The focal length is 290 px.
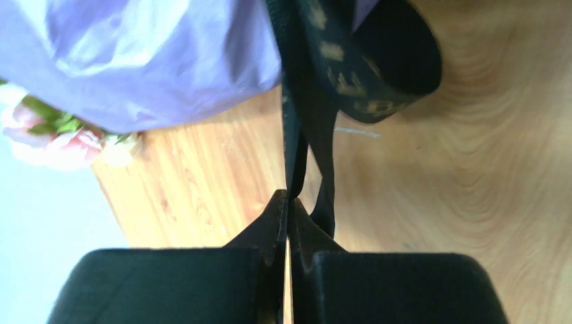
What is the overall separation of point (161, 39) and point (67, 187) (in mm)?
495

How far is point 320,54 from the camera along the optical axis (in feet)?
0.275

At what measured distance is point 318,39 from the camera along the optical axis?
3.21 inches

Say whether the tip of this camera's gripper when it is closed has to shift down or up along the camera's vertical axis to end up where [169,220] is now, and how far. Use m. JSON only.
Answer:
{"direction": "down", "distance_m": 0.048}

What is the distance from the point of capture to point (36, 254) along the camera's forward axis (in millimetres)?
452

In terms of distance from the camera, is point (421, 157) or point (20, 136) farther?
point (20, 136)

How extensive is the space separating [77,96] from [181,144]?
0.334ft

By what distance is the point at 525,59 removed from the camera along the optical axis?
0.087m

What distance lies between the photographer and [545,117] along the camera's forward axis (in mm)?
90

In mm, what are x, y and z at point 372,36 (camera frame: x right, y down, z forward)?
(25, -39, 88)

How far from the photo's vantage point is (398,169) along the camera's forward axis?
0.426 feet

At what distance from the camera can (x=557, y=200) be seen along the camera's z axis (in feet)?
0.319

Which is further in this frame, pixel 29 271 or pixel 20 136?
pixel 29 271

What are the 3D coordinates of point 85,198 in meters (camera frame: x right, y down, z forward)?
(-0.350, 0.056, 0.490)

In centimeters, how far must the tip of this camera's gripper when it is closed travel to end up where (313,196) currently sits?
2.7

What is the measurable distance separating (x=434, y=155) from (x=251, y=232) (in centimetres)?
7.9

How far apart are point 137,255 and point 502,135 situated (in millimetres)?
114

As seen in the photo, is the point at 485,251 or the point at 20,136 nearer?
the point at 485,251

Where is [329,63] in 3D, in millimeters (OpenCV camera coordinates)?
(11, -29, 84)

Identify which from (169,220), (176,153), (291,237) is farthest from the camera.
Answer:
(169,220)

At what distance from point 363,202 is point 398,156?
0.110ft

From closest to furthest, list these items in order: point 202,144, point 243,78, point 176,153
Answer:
1. point 243,78
2. point 202,144
3. point 176,153

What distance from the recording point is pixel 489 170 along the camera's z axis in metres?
0.107

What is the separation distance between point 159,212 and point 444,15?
0.353 m

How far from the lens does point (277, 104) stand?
158 mm

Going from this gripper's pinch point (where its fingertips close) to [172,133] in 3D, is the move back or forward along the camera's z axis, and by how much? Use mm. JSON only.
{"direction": "forward", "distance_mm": 99}

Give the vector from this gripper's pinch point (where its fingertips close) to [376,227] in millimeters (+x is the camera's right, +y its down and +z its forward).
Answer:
(45, 14, 2)
